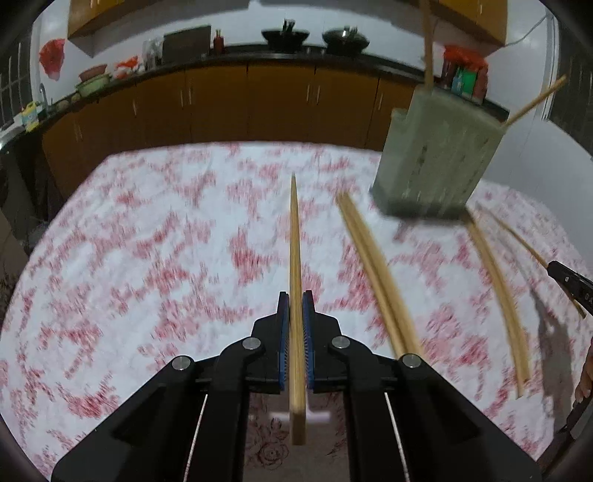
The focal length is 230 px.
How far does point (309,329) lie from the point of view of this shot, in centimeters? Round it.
9
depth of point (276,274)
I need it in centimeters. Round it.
18
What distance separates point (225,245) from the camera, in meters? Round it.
0.20
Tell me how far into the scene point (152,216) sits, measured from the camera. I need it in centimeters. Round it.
22
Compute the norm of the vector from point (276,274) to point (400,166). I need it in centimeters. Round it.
16
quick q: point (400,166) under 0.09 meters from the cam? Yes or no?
no
